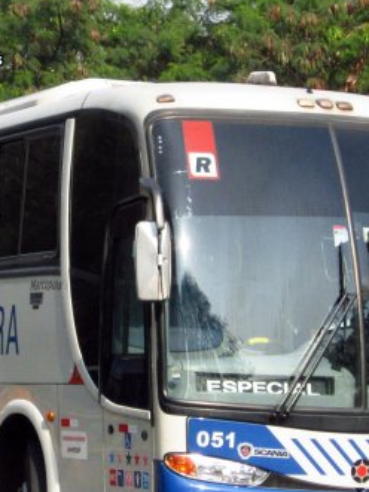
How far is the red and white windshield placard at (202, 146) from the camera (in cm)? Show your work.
Opposite edges: (197, 119), (204, 179)
True size ≈ 38.8 cm
Apparent size = sqrt((204 - 197)^2 + (179 - 119)^2) = 60 px
Focal length ≈ 1760 px
Depth = focal length * true size / apparent size = 1760 * 38.8 / 60 = 1138.1 cm
